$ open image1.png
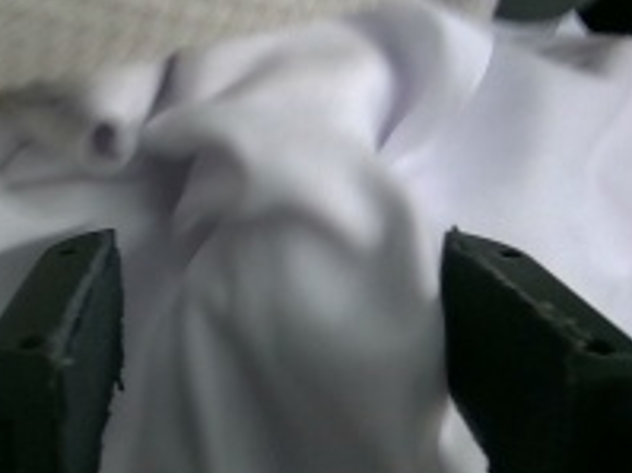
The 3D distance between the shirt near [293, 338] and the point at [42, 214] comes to 4 centimeters.
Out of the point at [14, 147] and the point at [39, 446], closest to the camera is the point at [39, 446].
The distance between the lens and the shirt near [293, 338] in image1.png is 9 centimeters.
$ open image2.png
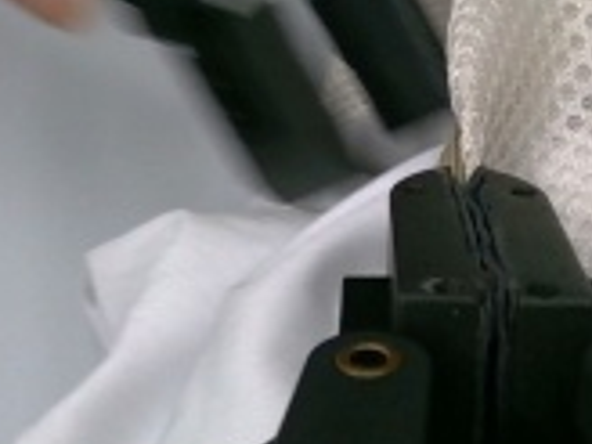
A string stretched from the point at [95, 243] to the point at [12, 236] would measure 3 centimeters.
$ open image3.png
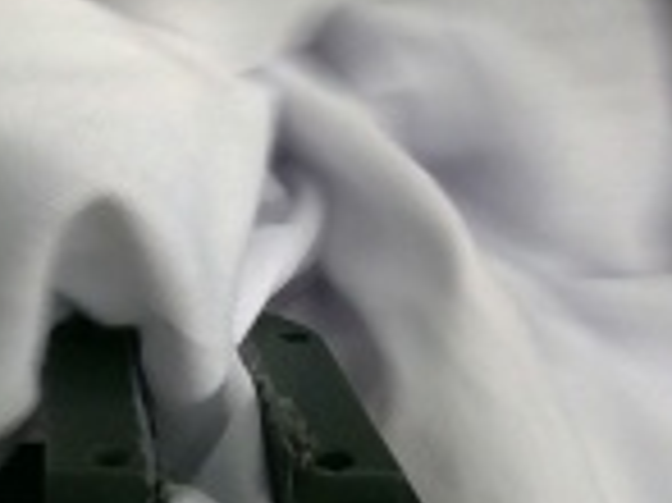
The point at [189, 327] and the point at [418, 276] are 4 centimeters apart.
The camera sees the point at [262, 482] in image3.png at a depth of 9 centimeters.
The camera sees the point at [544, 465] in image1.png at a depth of 8 centimeters.
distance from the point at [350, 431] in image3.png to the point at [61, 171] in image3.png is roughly 3 centimeters
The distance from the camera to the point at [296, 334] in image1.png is 9 centimeters.
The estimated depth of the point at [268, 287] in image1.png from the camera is 9 centimeters.
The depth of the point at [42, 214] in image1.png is 9 centimeters.
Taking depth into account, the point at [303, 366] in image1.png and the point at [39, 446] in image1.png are 3 centimeters apart.
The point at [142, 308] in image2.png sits 25 centimeters from the camera.
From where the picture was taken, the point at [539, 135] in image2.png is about 15 centimeters away.
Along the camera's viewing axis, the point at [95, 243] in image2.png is 27 centimeters out.
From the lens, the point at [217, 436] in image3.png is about 9 centimeters away.
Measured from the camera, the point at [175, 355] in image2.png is 24 centimeters away.
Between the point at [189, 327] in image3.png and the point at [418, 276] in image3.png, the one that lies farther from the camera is the point at [418, 276] in image3.png.
